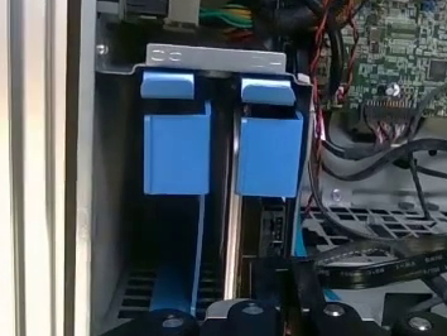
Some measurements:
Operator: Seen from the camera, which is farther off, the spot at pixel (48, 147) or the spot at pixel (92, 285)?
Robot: The spot at pixel (48, 147).
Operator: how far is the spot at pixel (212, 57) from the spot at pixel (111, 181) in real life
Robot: 6.2cm.
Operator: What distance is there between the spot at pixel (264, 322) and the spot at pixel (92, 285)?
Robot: 8.1cm.
